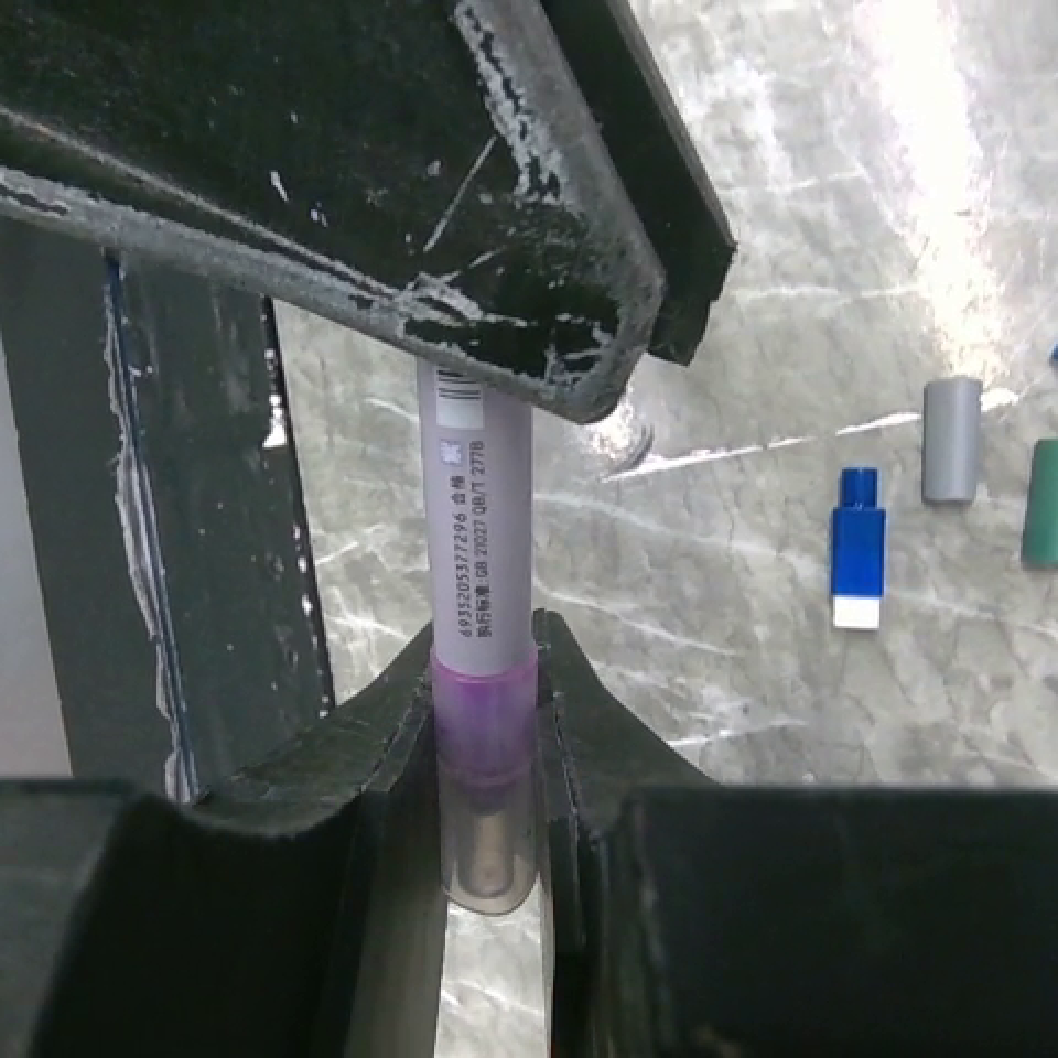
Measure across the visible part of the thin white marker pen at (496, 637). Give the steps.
Physical span ~ 1.1 cm
Edges: (436, 640), (533, 636)
Apparent span = sqrt((533 - 436)**2 + (640 - 636)**2) = 97 px
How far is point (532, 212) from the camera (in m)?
0.064
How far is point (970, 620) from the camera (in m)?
0.222
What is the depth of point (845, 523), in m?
0.222
